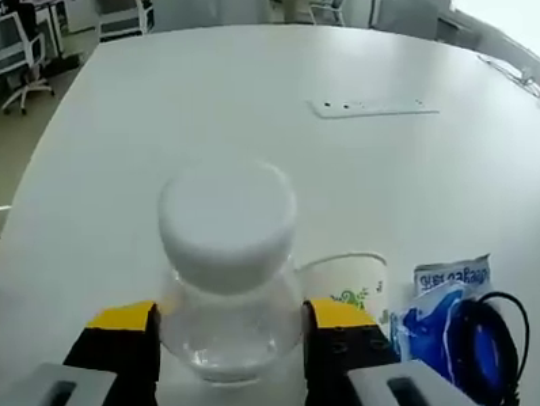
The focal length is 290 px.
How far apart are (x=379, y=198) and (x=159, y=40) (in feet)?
2.390

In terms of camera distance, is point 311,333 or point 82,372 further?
point 311,333

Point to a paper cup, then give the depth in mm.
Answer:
(353, 283), 174 mm

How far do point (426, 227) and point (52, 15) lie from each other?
12.343ft

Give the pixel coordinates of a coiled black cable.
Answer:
[485, 344]

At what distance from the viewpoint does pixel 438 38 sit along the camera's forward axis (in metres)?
1.641

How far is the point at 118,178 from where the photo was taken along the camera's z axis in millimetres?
300

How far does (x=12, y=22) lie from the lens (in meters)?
1.210

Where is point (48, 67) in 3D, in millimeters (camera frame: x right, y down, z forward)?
(-2388, -1455, 2156)

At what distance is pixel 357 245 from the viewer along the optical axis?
0.270 meters

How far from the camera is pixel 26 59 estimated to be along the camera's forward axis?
147.2 cm

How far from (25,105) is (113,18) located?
3.981ft

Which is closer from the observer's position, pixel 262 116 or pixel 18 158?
pixel 262 116

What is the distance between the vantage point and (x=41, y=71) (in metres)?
2.058

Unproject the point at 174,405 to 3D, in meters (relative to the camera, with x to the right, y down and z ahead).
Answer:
(-0.061, 0.146, 0.158)

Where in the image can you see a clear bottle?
(227, 289)

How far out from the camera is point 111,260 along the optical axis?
0.231 m

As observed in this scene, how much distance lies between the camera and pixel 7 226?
0.229m

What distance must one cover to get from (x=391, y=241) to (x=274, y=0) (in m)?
5.037

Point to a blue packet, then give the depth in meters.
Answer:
(429, 333), 0.185 meters

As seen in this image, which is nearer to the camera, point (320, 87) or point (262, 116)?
point (262, 116)
